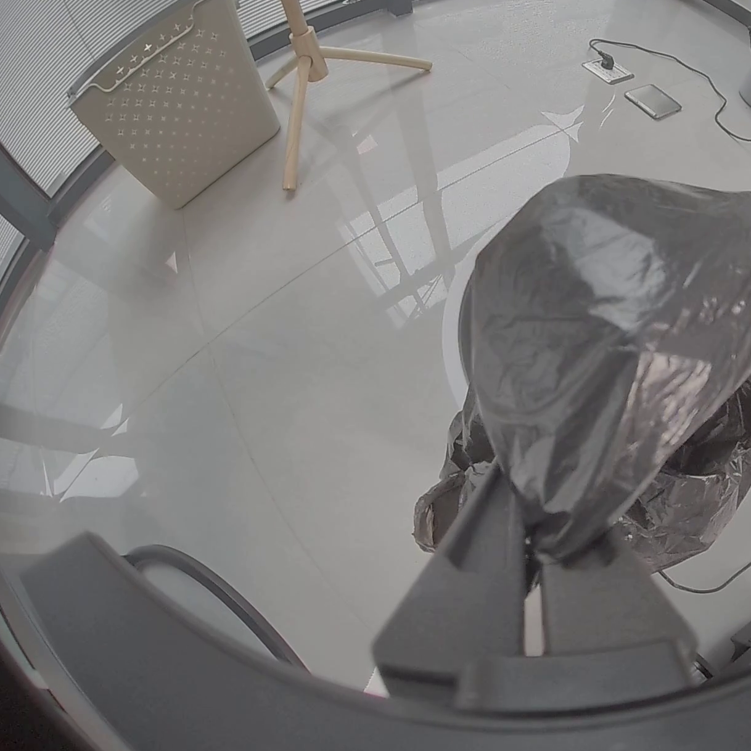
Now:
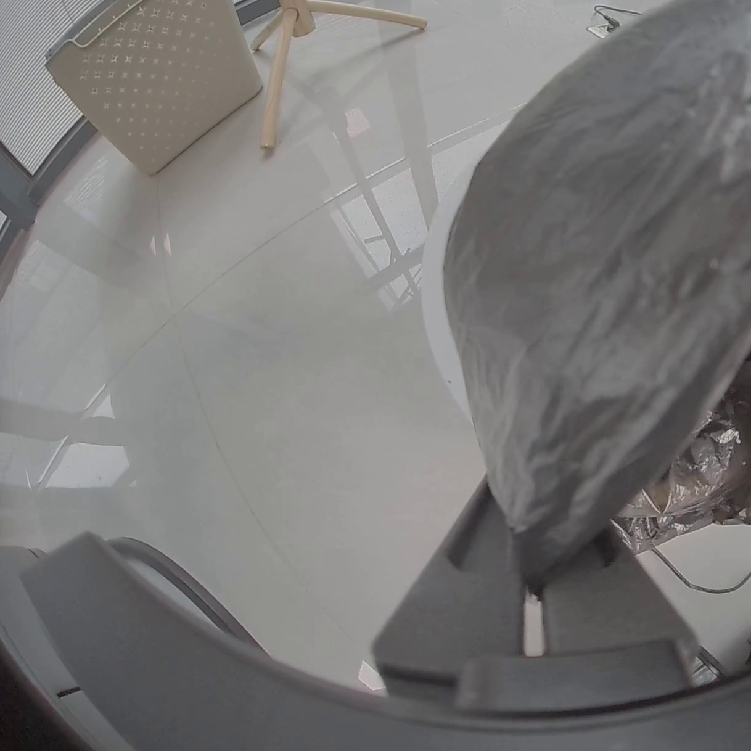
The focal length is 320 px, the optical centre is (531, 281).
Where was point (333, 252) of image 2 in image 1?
[354, 286]
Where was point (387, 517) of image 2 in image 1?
[404, 518]
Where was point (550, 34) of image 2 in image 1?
[547, 71]
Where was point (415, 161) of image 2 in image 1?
[425, 202]
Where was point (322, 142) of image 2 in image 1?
[339, 182]
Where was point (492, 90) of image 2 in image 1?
[494, 132]
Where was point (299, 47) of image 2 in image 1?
[314, 90]
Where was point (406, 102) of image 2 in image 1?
[415, 144]
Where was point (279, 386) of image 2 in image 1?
[308, 405]
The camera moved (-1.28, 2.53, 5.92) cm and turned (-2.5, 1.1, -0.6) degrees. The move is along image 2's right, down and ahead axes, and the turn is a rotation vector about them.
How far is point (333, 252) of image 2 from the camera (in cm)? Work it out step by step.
Match in image 1: (354, 286)
Lens distortion: too large to triangulate
Depth by eye ≈ 39.7 cm
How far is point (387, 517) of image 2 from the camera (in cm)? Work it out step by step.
Match in image 1: (404, 518)
Lens distortion: too large to triangulate
Depth by eye ≈ 28.8 cm
